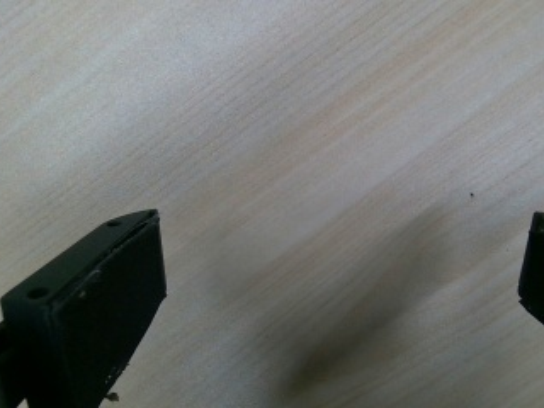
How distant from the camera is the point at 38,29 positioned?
0.391 feet

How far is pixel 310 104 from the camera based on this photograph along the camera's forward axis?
115 millimetres

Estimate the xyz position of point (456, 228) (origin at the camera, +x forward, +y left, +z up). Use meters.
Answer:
(0.115, -0.060, -0.008)

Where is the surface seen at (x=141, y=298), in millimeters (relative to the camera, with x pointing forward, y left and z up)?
(82, 28, -20)

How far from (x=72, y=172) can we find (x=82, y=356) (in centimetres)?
7.4

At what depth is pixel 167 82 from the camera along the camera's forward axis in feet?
0.387

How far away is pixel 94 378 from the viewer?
0.223ft

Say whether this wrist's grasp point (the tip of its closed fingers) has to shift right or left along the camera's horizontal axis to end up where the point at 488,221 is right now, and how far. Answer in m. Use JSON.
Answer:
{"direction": "right", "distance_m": 0.050}

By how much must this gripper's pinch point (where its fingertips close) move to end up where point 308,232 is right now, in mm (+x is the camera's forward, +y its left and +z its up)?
(6, 9, -1)

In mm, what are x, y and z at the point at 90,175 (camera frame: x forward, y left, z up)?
(122, 57, 9)

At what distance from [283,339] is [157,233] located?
0.059 metres

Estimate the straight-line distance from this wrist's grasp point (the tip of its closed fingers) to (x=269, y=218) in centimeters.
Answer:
2.3

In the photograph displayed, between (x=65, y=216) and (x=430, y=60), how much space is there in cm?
12.6

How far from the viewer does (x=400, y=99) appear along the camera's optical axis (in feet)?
0.371

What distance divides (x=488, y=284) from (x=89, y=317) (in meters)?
0.114

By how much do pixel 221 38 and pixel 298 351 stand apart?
103 millimetres

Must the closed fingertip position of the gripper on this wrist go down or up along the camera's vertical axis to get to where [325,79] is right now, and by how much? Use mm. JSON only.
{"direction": "up", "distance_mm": 47}

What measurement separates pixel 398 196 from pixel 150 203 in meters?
0.079

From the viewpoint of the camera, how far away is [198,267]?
12.2 cm

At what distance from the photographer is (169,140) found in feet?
0.392

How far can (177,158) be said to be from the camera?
120 mm

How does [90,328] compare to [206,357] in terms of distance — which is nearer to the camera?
[90,328]

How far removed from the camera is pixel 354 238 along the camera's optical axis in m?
0.117

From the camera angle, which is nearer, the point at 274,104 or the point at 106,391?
the point at 106,391

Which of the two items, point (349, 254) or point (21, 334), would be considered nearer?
point (21, 334)
